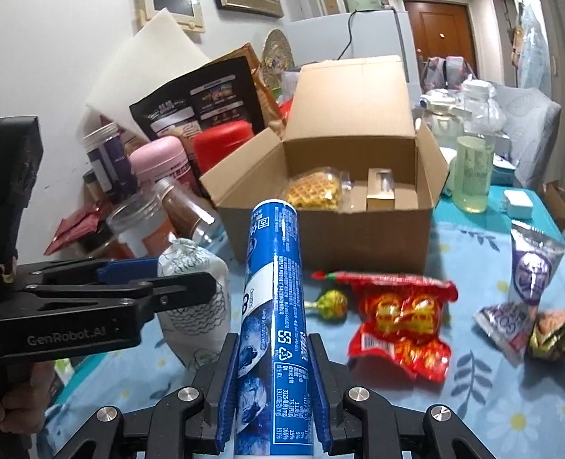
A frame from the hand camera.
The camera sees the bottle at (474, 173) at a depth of 12.7 inches.
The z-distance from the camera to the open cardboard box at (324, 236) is 10.7 inches.
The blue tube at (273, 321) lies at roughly 3.9 inches from the camera.
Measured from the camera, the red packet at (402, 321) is 7.8 inches away.
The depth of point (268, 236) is 5.3 inches.
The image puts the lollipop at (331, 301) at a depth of 9.4 inches.
